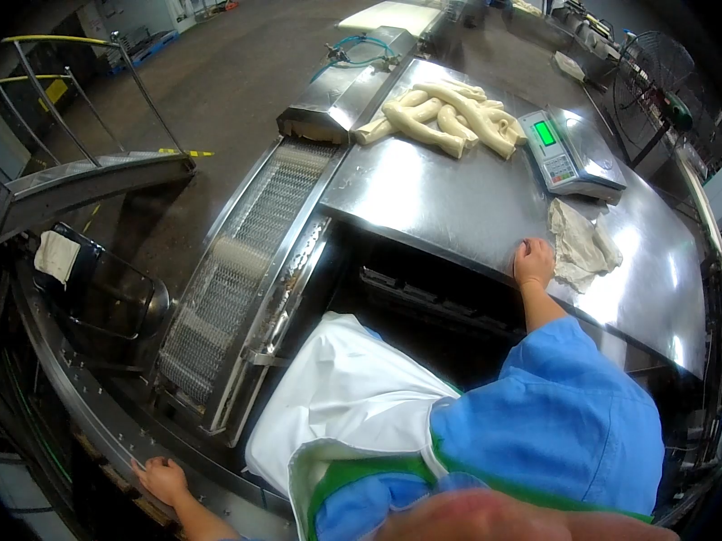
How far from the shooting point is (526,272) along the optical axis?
48.3cm

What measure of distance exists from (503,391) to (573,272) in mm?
479

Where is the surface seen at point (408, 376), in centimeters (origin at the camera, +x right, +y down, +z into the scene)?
(9.2, 20.5, 50.5)

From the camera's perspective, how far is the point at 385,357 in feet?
1.796

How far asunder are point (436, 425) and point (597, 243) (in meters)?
0.654

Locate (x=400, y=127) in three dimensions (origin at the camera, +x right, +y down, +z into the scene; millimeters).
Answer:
(99, -350, 608)

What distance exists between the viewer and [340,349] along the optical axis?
579 millimetres

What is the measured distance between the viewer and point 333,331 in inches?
24.48

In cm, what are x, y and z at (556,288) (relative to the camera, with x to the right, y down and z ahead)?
(44.2, 4.1, 51.2)

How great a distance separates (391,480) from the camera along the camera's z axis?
0.203 m

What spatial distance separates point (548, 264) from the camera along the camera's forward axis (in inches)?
19.12

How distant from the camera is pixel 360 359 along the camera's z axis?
55.0 cm

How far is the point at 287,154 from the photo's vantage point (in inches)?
25.54

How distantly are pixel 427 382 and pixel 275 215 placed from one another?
47.4 centimetres

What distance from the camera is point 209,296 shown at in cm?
51.9

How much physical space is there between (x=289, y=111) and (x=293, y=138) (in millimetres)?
84
